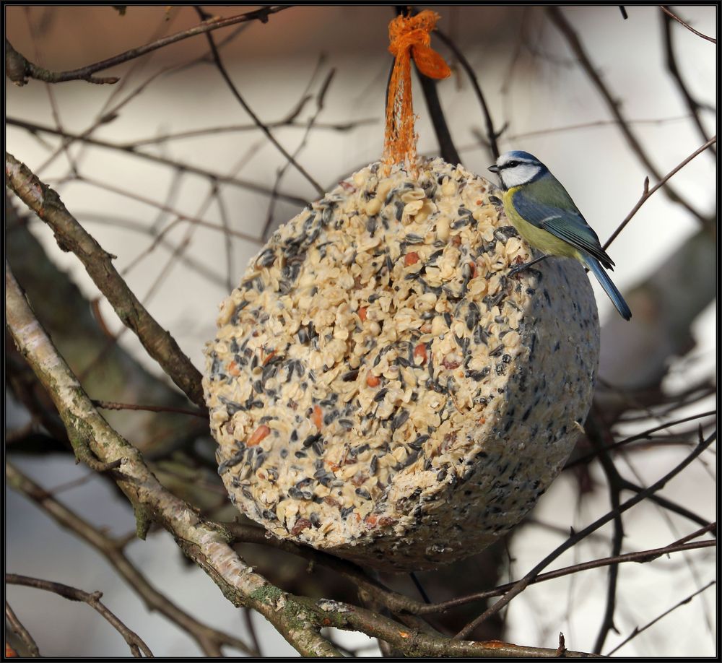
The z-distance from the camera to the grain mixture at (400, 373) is 68.5 centimetres.
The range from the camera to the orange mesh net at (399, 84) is 69.2 centimetres.
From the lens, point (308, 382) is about 71.5 centimetres away.
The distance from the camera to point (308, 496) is 68.8 centimetres.
